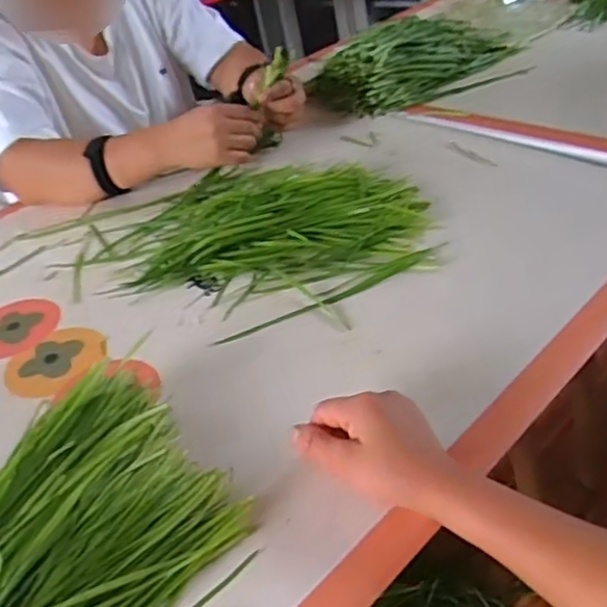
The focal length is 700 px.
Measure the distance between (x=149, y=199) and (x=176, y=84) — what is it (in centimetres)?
32.9

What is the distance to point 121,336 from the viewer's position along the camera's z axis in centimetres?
69.5

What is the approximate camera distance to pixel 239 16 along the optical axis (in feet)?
7.488

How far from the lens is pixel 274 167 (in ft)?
3.018

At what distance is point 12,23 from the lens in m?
1.000

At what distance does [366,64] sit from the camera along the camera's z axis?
3.242 ft

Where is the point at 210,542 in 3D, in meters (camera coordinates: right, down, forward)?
(-0.062, 0.161, 0.480)

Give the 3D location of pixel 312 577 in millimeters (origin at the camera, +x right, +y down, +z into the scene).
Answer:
(6, 175, 450)

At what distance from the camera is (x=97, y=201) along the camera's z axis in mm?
954

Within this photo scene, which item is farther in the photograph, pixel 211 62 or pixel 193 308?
pixel 211 62

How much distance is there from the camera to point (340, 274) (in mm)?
701

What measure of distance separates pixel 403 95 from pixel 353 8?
1888 millimetres

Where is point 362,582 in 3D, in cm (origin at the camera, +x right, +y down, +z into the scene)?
(3.7, 17.5, 44.1)

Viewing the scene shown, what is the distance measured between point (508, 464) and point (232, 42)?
80.7 centimetres

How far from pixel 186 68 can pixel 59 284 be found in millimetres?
522

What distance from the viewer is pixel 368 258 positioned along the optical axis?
71.3 centimetres

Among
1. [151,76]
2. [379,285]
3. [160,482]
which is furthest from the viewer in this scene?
[151,76]

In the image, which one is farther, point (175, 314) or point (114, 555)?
point (175, 314)

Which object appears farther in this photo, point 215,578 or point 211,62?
point 211,62

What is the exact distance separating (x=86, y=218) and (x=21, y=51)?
28.2cm

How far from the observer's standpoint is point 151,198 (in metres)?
0.923

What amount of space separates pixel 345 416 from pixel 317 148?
1.772 ft

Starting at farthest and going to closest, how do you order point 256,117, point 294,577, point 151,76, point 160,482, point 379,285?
point 151,76 → point 256,117 → point 379,285 → point 160,482 → point 294,577
